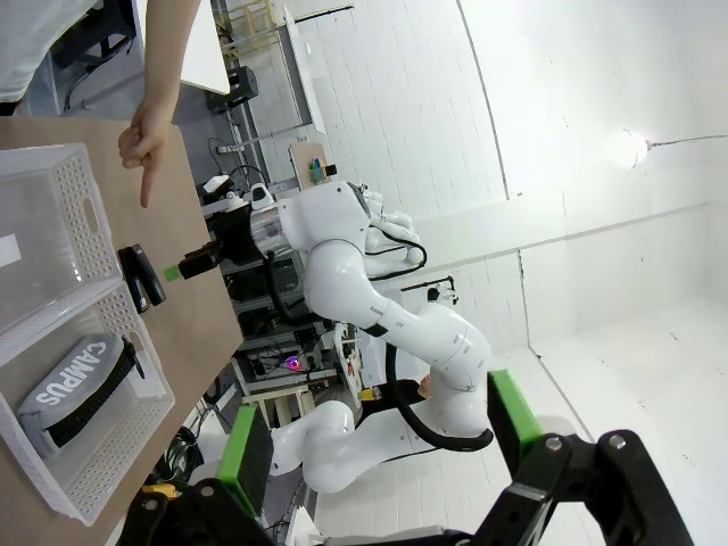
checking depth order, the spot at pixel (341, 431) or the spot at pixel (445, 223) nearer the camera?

spot at pixel (341, 431)

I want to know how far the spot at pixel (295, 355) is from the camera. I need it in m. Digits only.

2.91

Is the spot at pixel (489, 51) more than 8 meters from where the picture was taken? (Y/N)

N

